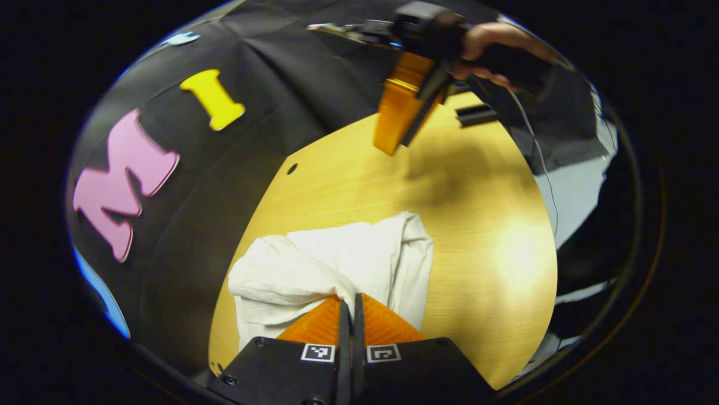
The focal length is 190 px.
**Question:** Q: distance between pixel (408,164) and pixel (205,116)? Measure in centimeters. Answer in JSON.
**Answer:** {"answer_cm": 64.8}

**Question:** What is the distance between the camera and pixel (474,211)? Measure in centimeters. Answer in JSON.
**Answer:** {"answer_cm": 20.5}

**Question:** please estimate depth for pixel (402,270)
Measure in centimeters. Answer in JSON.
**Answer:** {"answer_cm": 17.2}

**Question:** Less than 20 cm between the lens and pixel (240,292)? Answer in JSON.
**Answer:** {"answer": true}

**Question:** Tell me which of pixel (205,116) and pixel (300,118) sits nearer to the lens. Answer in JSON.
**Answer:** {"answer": "pixel (205,116)"}

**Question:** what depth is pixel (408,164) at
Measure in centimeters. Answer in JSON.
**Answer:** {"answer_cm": 33.4}

